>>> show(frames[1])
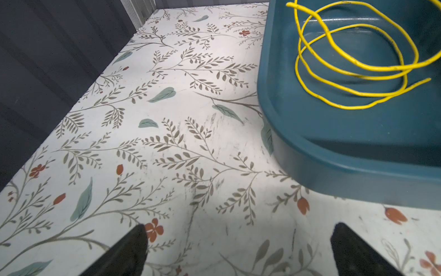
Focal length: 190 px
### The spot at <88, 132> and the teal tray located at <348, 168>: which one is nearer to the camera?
The teal tray located at <348, 168>, by the look of it.

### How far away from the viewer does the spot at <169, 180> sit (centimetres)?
I'd say 16.1 centimeters.

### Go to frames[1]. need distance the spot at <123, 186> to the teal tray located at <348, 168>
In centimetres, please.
roughly 16.5 centimeters

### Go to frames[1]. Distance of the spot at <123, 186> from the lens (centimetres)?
Its depth is about 16.8 centimeters.

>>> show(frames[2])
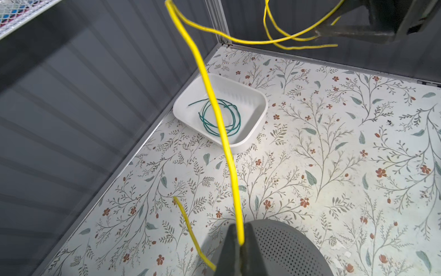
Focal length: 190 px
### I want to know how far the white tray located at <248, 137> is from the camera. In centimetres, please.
It's 40.9 centimeters away.

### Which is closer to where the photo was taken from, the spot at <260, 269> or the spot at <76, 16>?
The closer one is the spot at <260, 269>.

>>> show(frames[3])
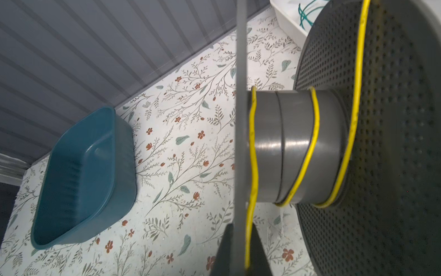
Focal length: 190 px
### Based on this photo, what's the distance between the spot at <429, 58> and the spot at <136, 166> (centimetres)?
Estimated: 44.2 centimeters.

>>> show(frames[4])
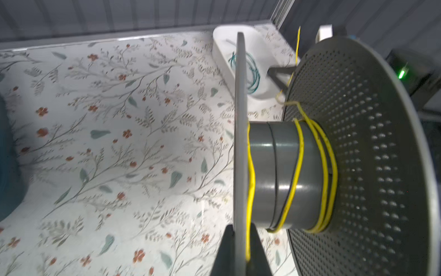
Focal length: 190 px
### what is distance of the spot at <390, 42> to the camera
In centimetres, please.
It's roughly 46.5 centimeters from the lens.

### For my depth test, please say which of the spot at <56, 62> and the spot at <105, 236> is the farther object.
The spot at <56, 62> is further away.

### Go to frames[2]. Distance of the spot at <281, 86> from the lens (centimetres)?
Approximately 52.8 centimeters.

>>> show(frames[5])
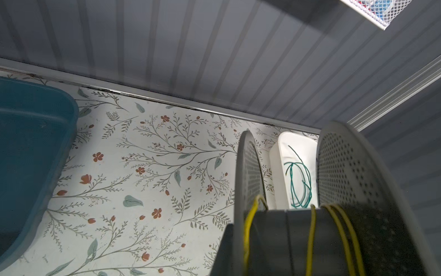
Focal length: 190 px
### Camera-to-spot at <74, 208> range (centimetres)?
About 31.9 centimeters.

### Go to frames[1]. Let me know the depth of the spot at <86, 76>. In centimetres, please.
Around 31.2 centimeters.

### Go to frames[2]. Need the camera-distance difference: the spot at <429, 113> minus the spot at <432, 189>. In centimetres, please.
5.6 centimeters behind.

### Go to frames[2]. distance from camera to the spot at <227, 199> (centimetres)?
42.9 centimeters, roughly.

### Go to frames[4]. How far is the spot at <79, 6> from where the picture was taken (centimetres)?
Depth: 42.8 centimeters.

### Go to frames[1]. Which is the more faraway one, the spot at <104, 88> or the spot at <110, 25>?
The spot at <110, 25> is more distant.

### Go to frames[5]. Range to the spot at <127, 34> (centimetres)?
Approximately 38.3 centimeters.

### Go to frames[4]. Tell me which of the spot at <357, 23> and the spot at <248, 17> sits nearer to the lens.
The spot at <357, 23> sits closer.

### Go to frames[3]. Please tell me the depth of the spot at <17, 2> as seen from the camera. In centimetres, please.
38.3 centimeters or so.

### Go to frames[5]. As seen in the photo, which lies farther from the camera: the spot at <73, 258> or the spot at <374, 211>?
The spot at <73, 258> lies farther out.

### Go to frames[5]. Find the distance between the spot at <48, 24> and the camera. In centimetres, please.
36.5 centimeters or so.

